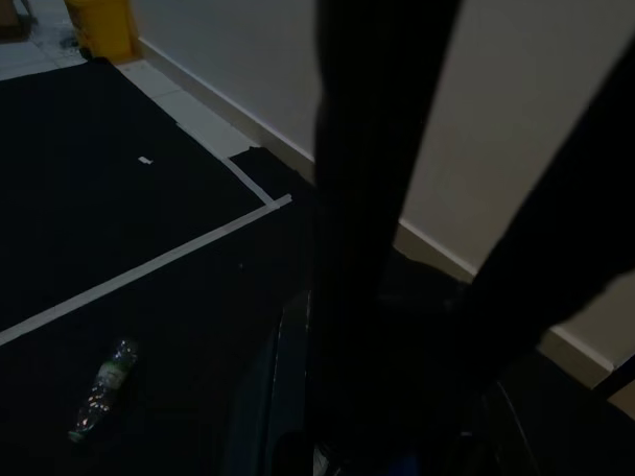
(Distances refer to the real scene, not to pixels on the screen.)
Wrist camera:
Input: Work out how far the spot at <287, 144> is from the spot at <496, 400>.
Output: 1.218 m or so.
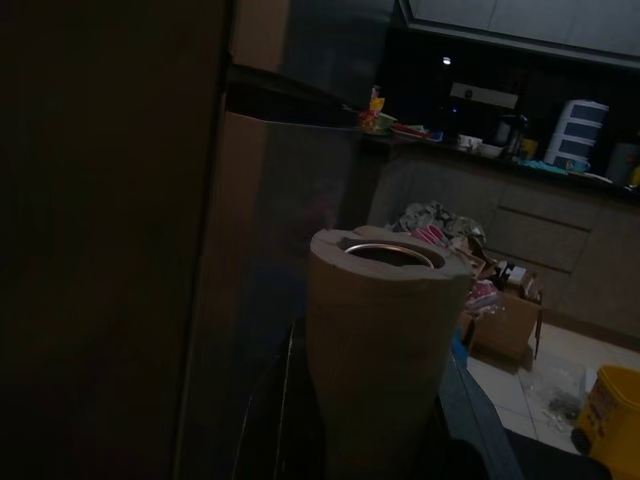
Input: Work out how far the spot at <219, 234> is from the spot at <220, 215>.
Output: 0.020 m or so.
